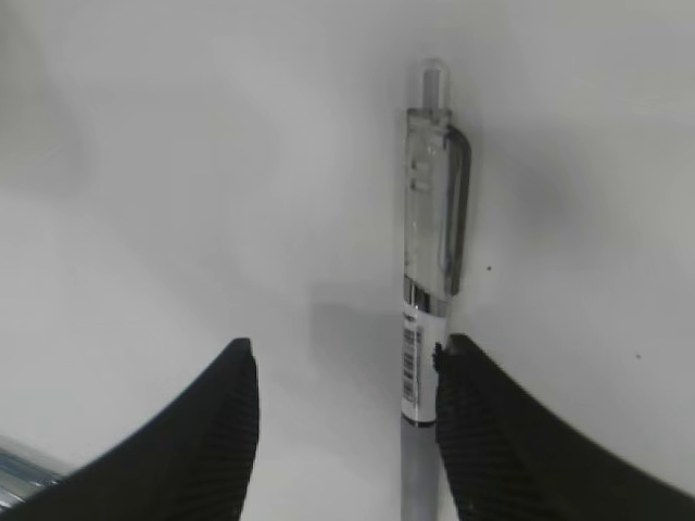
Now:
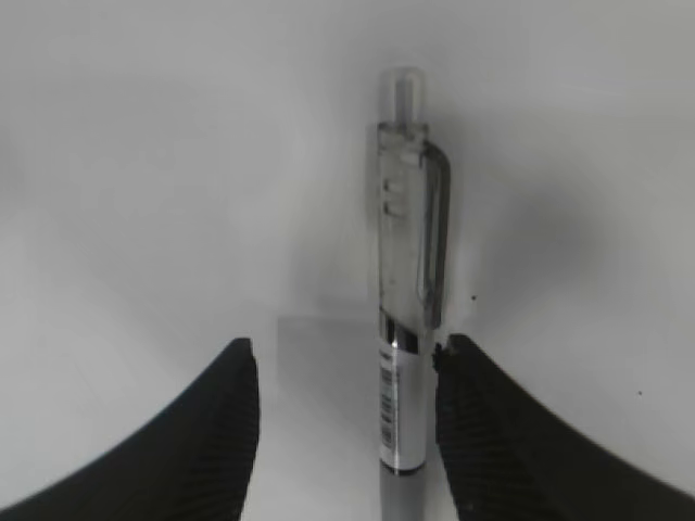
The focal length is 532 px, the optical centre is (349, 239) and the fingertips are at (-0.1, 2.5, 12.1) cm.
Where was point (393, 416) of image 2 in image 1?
[414, 372]
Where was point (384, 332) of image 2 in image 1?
[408, 296]
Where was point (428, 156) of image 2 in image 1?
[451, 139]
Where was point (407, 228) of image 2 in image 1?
[431, 203]
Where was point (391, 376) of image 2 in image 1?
[413, 335]
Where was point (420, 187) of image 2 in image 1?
[444, 166]
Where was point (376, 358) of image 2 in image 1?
[400, 321]
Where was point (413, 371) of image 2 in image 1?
[432, 331]
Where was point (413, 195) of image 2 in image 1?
[437, 173]
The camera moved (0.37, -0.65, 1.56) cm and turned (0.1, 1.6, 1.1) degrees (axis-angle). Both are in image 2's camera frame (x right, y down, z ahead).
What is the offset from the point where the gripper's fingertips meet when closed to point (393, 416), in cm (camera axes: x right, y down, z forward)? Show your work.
Match in image 1: (414, 372)
Lens distortion: small
With the camera's turn undone = (414, 372) rotated by (-0.1, -1.6, -1.1) degrees = (402, 371)
Shift in y = 371 - 416 = -45 px
Pixels from centre = 371 - 239 = 132 px
Depth = (focal length * move down - pixels from centre * move ahead) / shift = (532 * (-0.65) - 132 * 1.56) / (-45) = (-345.8 - 205.92) / (-45) = -551.72 / (-45) = 12.3 cm
Right of the camera = (x - centre x) * depth / focal length = (393 - 349) * 12.3 / 532 = 1.0 cm
Down from the camera = (y - centre y) * depth / focal length = (416 - 239) * 12.3 / 532 = 4.1 cm
From the fingertips = (right, down, depth) - fingertips = (1.0, 4.1, 12.3) - (-0.1, 2.5, 12.1) = (1.1, 1.6, 0.2) cm
If I closed now, would that point be between the fingertips? maybe
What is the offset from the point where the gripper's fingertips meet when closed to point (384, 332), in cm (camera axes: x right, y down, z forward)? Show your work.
Match in image 1: (408, 296)
Lens distortion: small
With the camera's turn undone = (408, 296) rotated by (-0.1, -1.6, -1.1) degrees = (394, 296)
Shift in y = 296 - 332 = -36 px
Pixels from centre = 296 - 239 = 57 px
Depth = (focal length * move down - pixels from centre * move ahead) / shift = (532 * (-0.65) - 57 * 1.56) / (-36) = (-345.8 - 88.92) / (-36) = -434.72 / (-36) = 12.1 cm
Right of the camera = (x - centre x) * depth / focal length = (384 - 349) * 12.1 / 532 = 0.8 cm
Down from the camera = (y - centre y) * depth / focal length = (332 - 239) * 12.1 / 532 = 2.1 cm
From the fingertips = (right, down, depth) - fingertips = (0.8, 2.1, 12.1) - (-0.1, 2.5, 12.1) = (0.9, -0.4, 0.0) cm
If I closed now, would that point be between the fingertips? yes
